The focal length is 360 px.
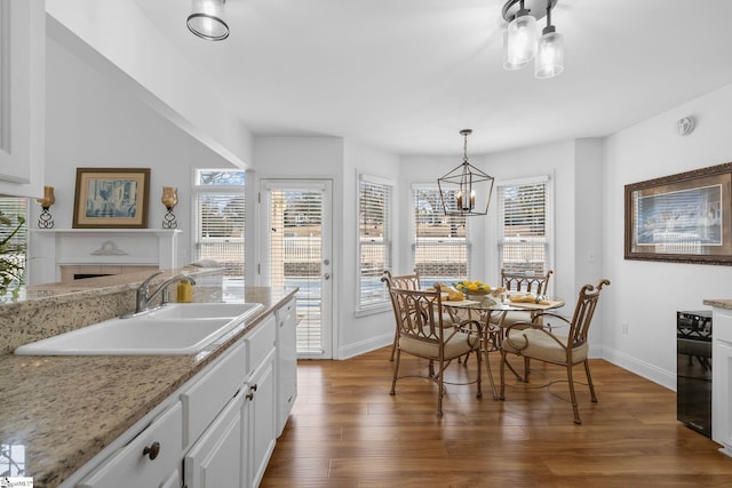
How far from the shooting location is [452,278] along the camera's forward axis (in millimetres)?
4973

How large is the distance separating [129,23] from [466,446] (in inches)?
121

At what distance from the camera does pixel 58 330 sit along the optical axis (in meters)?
1.36

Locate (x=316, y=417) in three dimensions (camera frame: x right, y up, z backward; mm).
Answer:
(-375, -1311, -2727)

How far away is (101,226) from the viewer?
4852mm

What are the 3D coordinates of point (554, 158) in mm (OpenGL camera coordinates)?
(2264, 1032, -4352)

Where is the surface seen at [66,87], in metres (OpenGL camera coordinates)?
(-4.18, 2.19, -5.05)

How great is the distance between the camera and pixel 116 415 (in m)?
0.76

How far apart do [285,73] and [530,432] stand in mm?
3075

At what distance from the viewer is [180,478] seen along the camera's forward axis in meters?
1.01

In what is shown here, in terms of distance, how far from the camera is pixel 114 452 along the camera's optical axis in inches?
29.4

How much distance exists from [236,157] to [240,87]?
0.83 meters

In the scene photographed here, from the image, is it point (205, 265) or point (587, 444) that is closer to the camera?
point (587, 444)

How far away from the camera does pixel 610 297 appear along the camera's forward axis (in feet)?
13.3

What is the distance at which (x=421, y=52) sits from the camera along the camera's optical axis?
2322 millimetres

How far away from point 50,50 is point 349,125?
4.32 m

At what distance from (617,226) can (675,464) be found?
2.49 meters

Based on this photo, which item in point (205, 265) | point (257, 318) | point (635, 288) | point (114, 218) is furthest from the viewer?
point (114, 218)

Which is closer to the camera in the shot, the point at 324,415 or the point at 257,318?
the point at 257,318

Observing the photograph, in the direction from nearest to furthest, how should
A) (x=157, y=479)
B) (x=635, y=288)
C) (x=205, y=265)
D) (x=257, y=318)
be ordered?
1. (x=157, y=479)
2. (x=257, y=318)
3. (x=205, y=265)
4. (x=635, y=288)

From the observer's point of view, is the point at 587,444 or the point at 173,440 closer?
the point at 173,440

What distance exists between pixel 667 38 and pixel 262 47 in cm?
245

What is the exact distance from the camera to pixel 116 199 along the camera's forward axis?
4.89 meters
